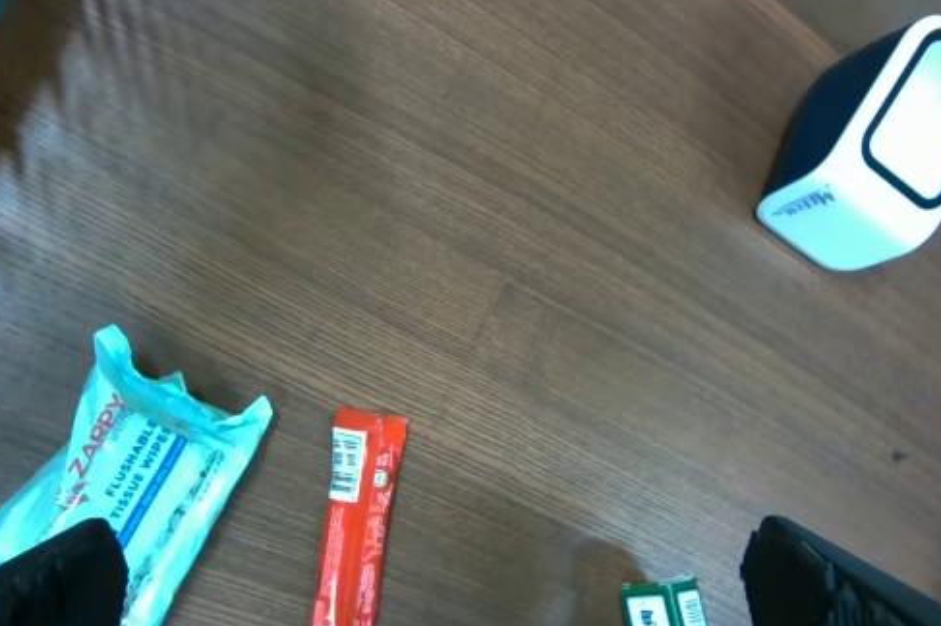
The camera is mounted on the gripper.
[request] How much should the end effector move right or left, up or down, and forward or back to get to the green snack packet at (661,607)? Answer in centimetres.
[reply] right: 11.1 centimeters, down: 18.6 centimeters, forward: 14.6 centimeters
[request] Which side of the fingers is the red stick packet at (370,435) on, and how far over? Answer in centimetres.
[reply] left: 3.2 centimeters
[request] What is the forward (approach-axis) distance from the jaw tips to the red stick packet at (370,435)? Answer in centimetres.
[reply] approx. 17.4 centimeters
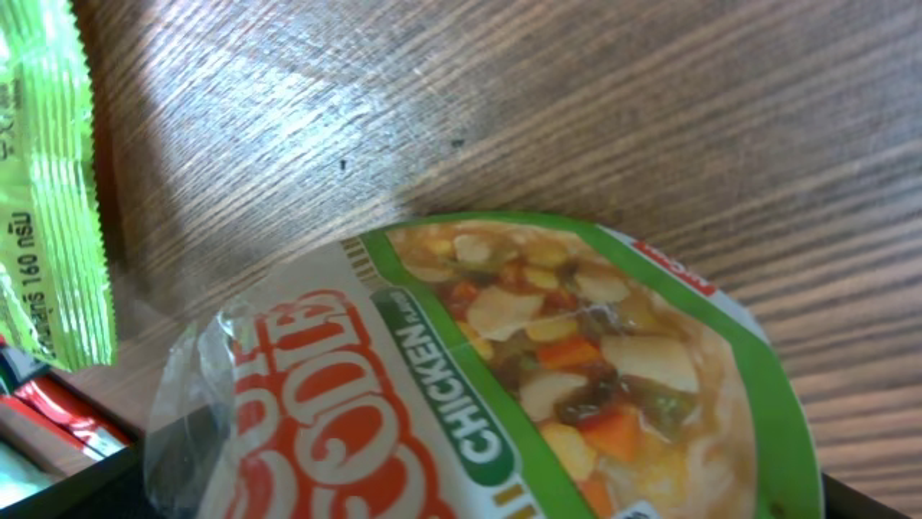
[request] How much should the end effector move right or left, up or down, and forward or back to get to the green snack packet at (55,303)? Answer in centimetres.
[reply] left: 11.7 centimeters, up: 0.3 centimeters, forward: 4.5 centimeters
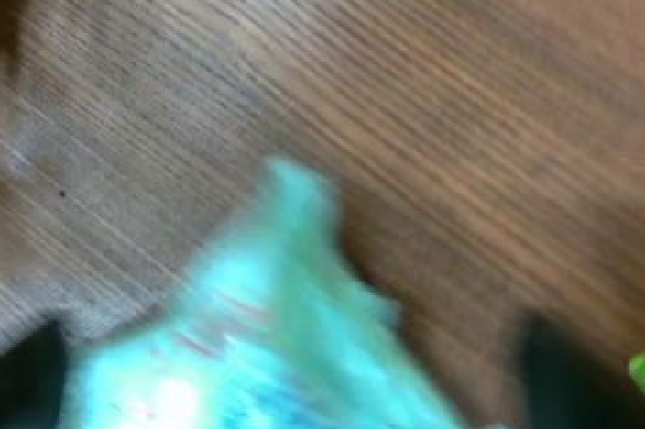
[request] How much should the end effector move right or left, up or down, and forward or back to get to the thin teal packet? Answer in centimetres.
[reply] left: 0.6 centimeters, down: 4.4 centimeters, forward: 3.3 centimeters
